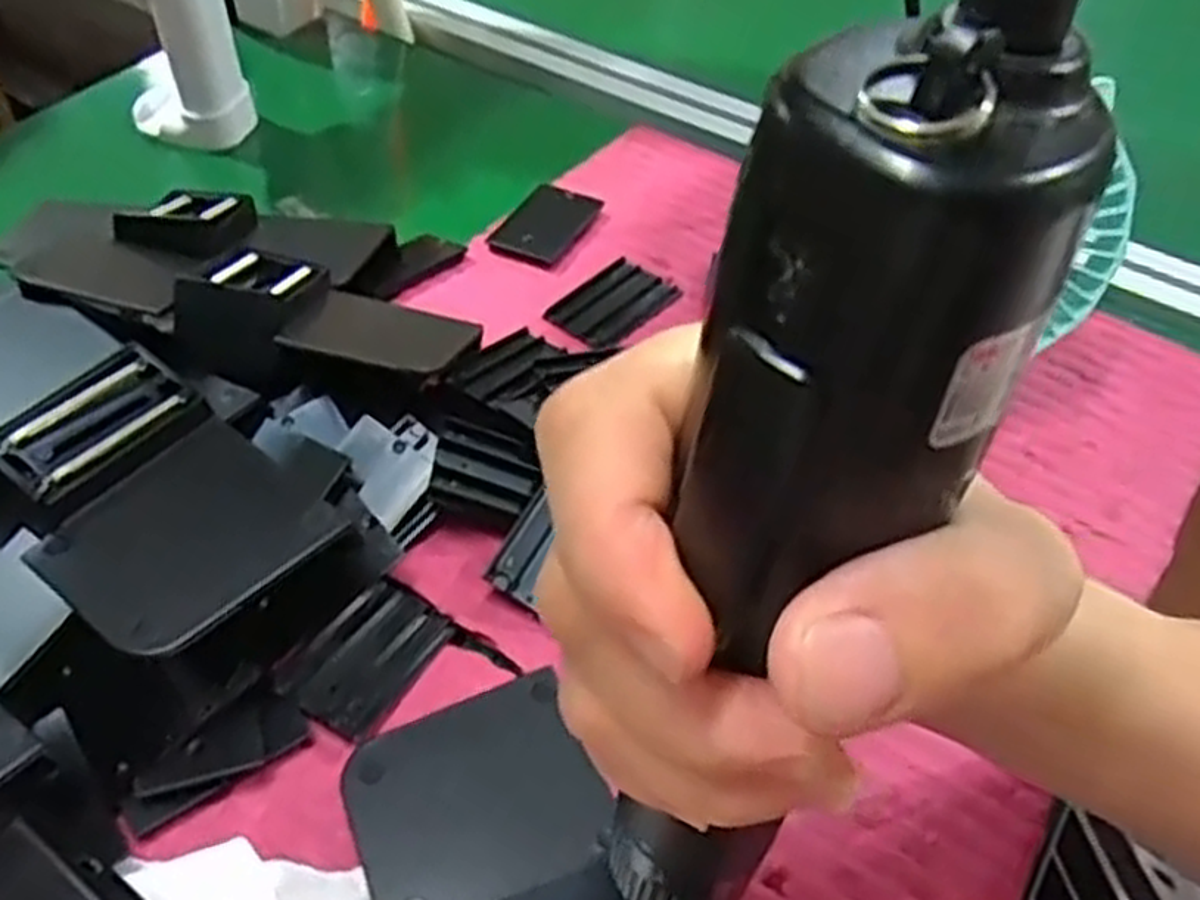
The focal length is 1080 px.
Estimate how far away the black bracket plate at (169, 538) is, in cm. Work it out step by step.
Endpoints: (81, 617), (321, 448)
Actual span ≈ 8.7 cm
Span in the image = √((321 - 81)² + (617 - 448)²) = 294 px
Depth = focal length × actual span / span in the image = 1080 × 8.7 / 294 = 32.0 cm
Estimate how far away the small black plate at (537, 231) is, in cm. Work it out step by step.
Endpoints: (487, 244), (602, 201)
Actual span ≈ 5.9 cm
Span in the image = √((602 - 487)² + (244 - 201)²) = 123 px
Depth = focal length × actual span / span in the image = 1080 × 5.9 / 123 = 51.8 cm
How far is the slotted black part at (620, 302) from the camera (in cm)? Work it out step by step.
Endpoints: (544, 318), (680, 291)
Actual span ≈ 6.2 cm
Span in the image = √((680 - 544)² + (318 - 291)²) = 139 px
Depth = focal length × actual span / span in the image = 1080 × 6.2 / 139 = 48.2 cm
